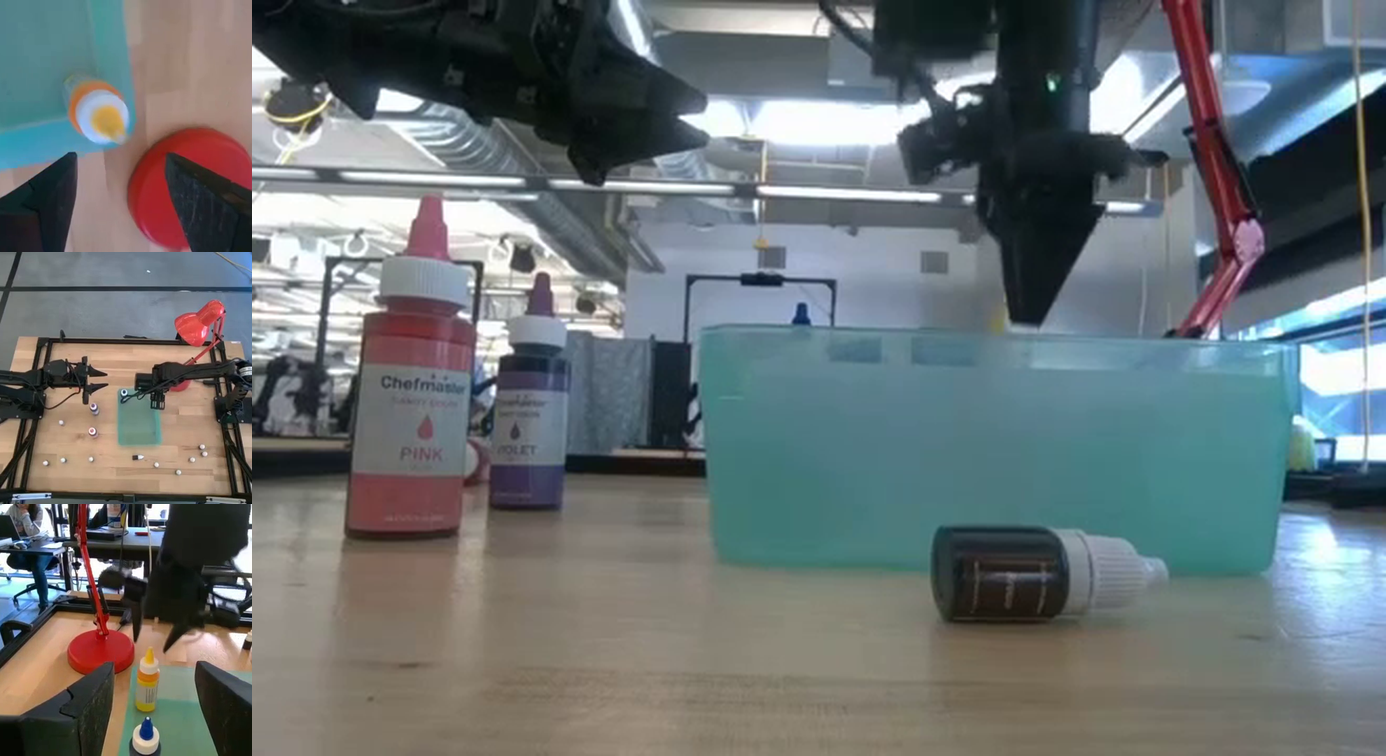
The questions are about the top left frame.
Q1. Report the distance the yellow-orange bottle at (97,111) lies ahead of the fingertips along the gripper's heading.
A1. Estimated 16 millimetres.

